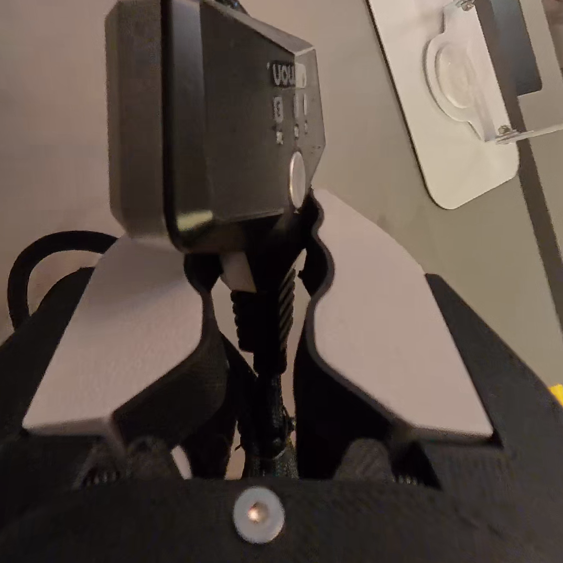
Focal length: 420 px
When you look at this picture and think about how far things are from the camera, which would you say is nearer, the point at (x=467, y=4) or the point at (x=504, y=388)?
The point at (x=504, y=388).

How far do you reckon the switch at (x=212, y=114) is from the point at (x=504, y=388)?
2.5 in.

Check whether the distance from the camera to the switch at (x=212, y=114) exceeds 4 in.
No.

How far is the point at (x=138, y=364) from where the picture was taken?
2.8 in.

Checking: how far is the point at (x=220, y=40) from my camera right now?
2.4 in.

